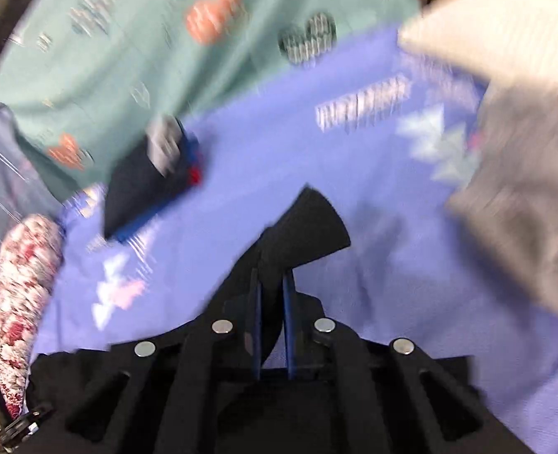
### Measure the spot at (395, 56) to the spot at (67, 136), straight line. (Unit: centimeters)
Approximately 87.6 cm.

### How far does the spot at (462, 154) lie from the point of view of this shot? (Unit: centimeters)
Approximately 24.9 cm.

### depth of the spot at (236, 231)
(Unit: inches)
Approximately 13.7 in.

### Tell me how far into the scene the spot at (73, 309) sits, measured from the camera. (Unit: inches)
Approximately 18.1 in.

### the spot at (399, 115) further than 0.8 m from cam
No.

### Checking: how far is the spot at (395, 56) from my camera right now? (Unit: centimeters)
Approximately 38.6 cm.

